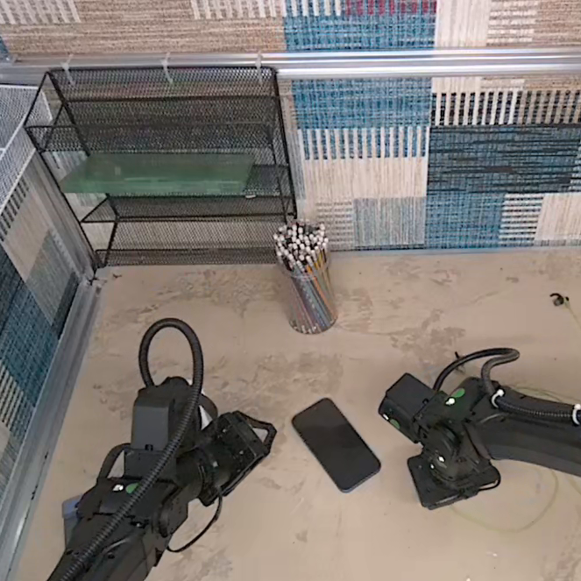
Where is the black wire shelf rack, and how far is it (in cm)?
(155, 164), 107.5 cm
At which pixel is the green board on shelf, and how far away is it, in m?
(112, 174), 0.996 m
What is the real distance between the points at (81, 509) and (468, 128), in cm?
79.8
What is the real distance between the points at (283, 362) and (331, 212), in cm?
29.7
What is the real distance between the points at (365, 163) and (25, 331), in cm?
61.8
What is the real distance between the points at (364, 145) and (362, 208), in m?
0.133
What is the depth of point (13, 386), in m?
1.029
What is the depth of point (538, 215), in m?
1.221
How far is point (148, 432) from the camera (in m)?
0.641
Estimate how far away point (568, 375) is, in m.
1.056
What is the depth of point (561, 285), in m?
1.187
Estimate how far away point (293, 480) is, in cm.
96.0
